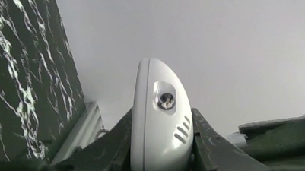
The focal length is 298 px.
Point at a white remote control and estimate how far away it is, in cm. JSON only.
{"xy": [160, 142], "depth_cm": 8.4}
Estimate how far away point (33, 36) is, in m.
0.504
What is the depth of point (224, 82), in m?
0.791
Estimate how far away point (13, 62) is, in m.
0.425
